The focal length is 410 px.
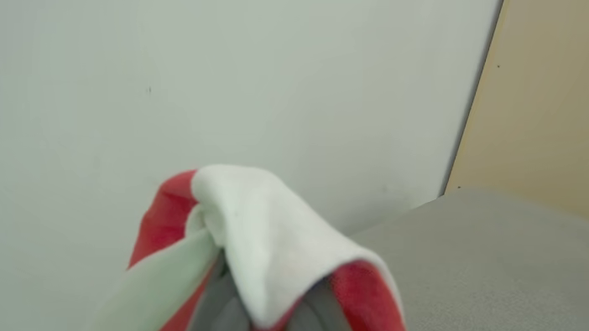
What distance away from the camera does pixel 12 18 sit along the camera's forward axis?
0.462m

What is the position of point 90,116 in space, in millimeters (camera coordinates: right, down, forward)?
(-295, -72, 568)

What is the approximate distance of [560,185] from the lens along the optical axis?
1437mm

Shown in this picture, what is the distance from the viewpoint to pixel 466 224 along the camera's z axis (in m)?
0.942

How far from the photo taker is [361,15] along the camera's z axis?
97.8cm

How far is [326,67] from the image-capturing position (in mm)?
942

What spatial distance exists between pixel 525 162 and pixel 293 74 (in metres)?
1.032

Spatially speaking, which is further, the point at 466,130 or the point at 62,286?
the point at 466,130

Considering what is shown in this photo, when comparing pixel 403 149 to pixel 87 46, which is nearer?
pixel 87 46

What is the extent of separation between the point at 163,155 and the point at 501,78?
1.276 m

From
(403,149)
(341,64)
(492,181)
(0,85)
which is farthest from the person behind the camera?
(492,181)

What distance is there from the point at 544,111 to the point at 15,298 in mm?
1569

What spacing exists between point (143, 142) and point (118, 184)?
0.078 meters

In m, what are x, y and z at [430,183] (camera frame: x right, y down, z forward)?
(0.528, 0.074, 1.644)

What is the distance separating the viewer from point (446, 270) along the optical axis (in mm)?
737

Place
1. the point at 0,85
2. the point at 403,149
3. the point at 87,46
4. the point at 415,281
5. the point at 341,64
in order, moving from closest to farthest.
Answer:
1. the point at 0,85
2. the point at 87,46
3. the point at 415,281
4. the point at 341,64
5. the point at 403,149

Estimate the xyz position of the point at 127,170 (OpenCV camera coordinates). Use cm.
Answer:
(-27.0, 0.8, 63.9)

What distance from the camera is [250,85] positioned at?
2.584ft

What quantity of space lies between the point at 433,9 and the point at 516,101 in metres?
0.503

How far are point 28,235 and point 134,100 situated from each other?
0.252m

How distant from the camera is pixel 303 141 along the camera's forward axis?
3.149ft

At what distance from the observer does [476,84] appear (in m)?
1.674

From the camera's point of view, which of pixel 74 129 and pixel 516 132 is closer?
pixel 74 129
